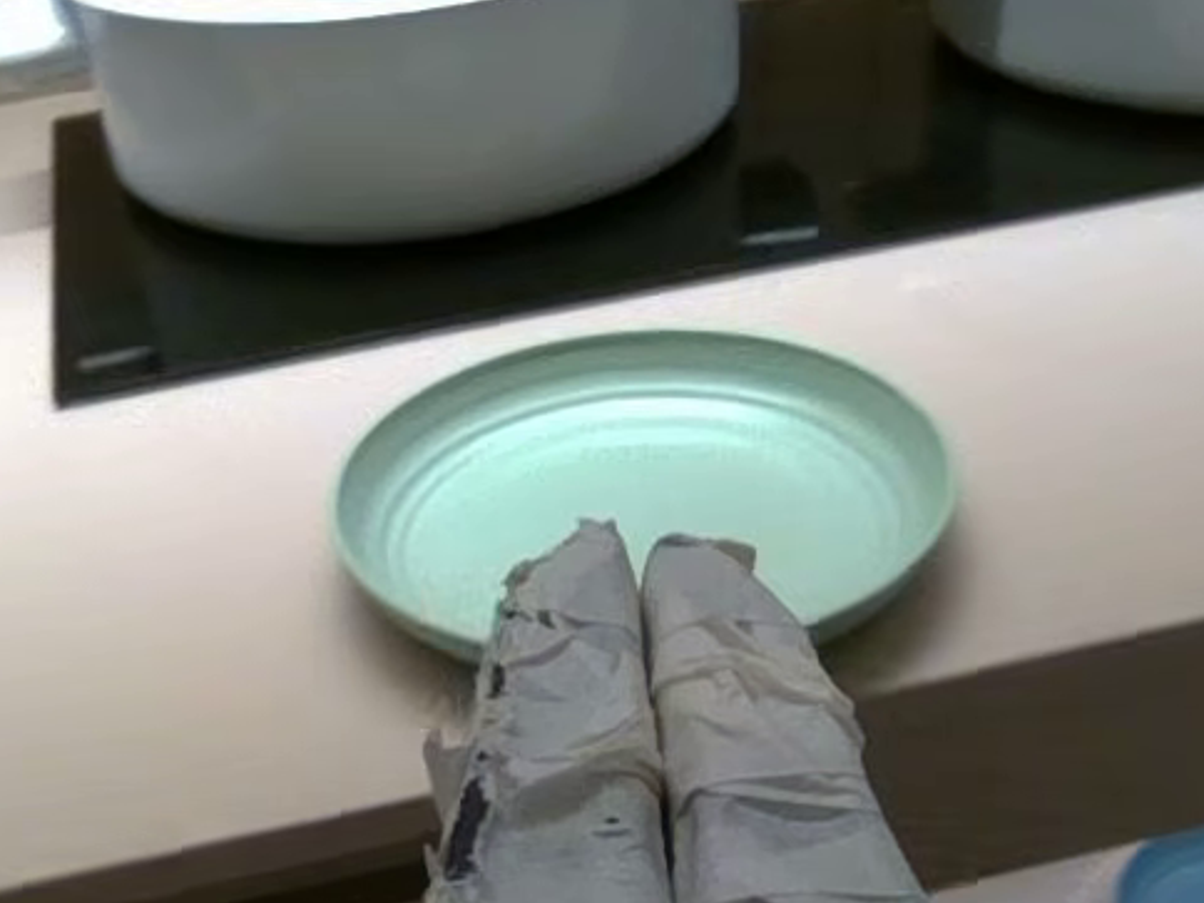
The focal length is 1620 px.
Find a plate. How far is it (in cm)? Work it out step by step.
Location: (650, 458)
Opposite edges: (331, 510), (951, 471)
Span in pixels = sqrt((951 - 331)^2 + (510 - 471)^2) = 621 px
True span: about 20.2 cm
Distance = focal length * true span / span in pixels = 1620 * 20.2 / 621 = 52.7 cm
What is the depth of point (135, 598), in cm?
54.4
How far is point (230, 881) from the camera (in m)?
0.450
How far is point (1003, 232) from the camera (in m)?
0.699
